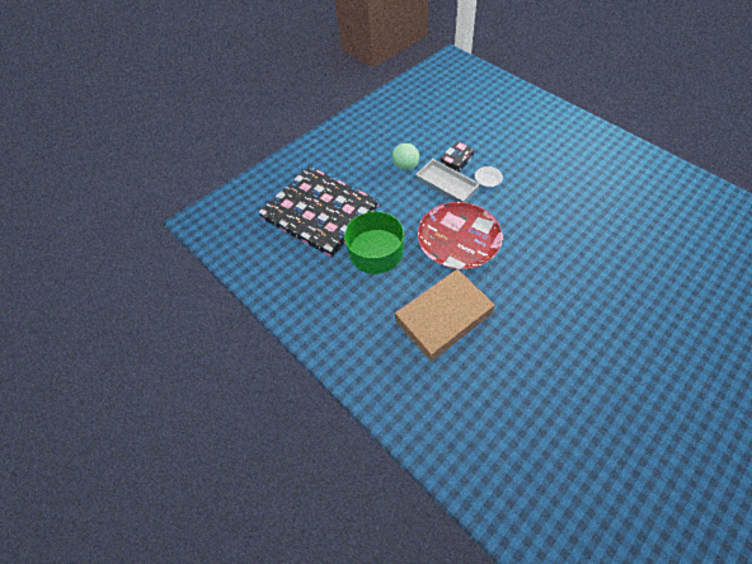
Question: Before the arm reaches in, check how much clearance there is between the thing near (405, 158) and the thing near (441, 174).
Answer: 1.7 centimetres

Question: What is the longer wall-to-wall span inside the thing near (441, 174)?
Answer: 13.6 centimetres

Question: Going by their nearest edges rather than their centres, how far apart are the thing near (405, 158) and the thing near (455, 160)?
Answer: 5.3 centimetres

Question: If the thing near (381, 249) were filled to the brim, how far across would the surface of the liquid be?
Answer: 12.2 centimetres

